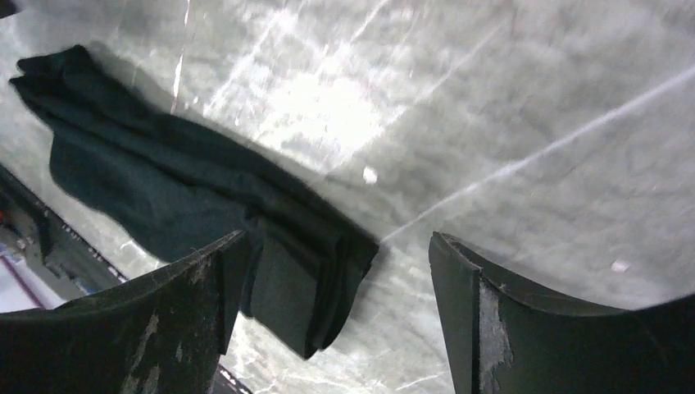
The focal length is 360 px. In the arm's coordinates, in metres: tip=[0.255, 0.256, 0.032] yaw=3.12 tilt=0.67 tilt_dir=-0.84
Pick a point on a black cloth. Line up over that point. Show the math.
Black cloth: pixel (187, 188)
Going straight down, the gripper lands at: (363, 219)
Gap right in the picture ≈ -0.094 m
Gap up in the picture ≈ 0.005 m
Picture right, in the arm's axes = (cos(yaw), sin(yaw)) = (cos(3.12), sin(3.12)) = (-1.000, 0.022)
Picture up, in the arm's axes = (-sin(yaw), cos(yaw)) = (-0.022, -1.000)
Move = gap right × picture right + gap up × picture up = -0.094 × (-1.000, 0.022) + 0.005 × (-0.022, -1.000) = (0.094, -0.007) m
New position = tip + move = (0.255, 0.256) + (0.094, -0.007) = (0.349, 0.249) m
Distance to move = √(0.094² + (-0.007)²) = 0.094 m
Already lined up (within 0.02 m)? 0.094 ≥ 0.02, so no
